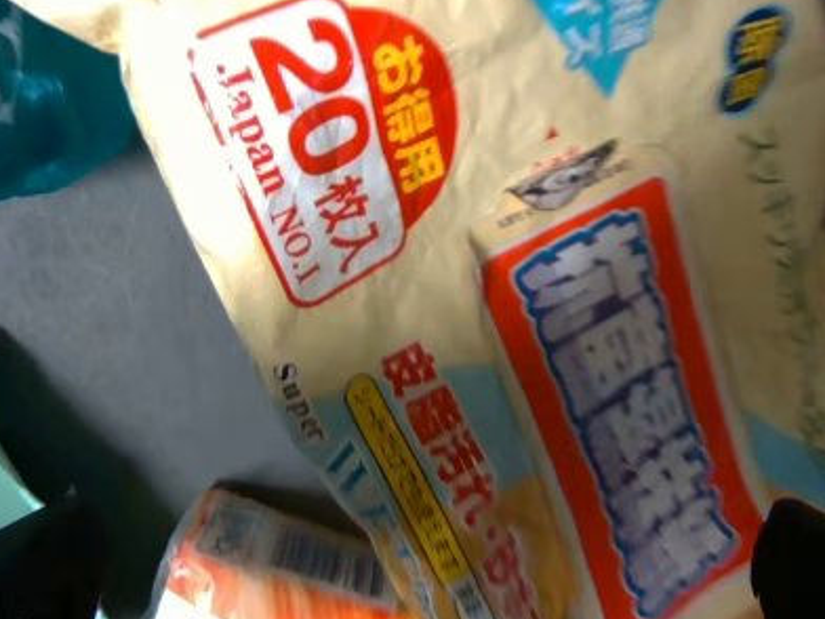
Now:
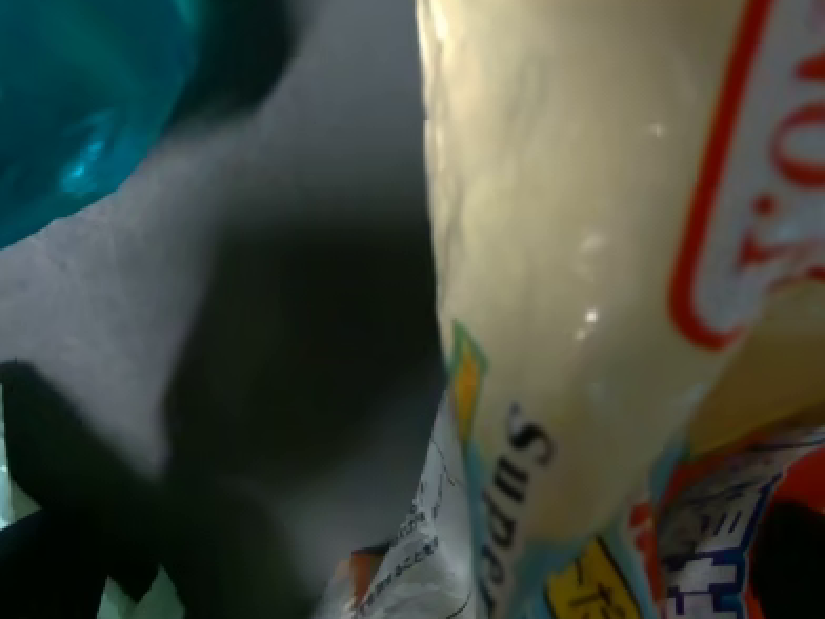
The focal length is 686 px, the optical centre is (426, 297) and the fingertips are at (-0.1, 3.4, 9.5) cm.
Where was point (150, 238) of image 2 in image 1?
[75, 233]
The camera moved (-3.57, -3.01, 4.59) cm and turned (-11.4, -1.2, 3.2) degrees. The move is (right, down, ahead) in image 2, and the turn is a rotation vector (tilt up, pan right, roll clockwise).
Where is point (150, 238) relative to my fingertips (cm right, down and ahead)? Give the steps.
In image 1: (75, 233)
Lens distortion: small
With the camera's turn undone = (75, 233) rotated by (11.4, 1.2, -3.2) degrees = (74, 113)
Shift in y = 113 - 238 = -125 px
Pixels from centre = 113 - 297 = -184 px
Depth = (focal length * move down - pixels from centre * move ahead) / shift = (686 * (-3.01) - (-184) * 4.59) / (-125) = (-2064.86 - (-844.56)) / (-125) = -1220.3 / (-125) = 9.8 cm
Right of the camera = (x - centre x) * depth / focal length = (150 - 426) * 9.8 / 686 = -3.9 cm
Down from the camera = (y - centre y) * depth / focal length = (238 - 297) * 9.8 / 686 = -0.8 cm
From the fingertips = (right, down, depth) - fingertips = (-3.9, -0.8, 9.8) - (-0.1, 3.4, 9.5) = (-3.8, -4.2, 0.3) cm
Between the fingers? no
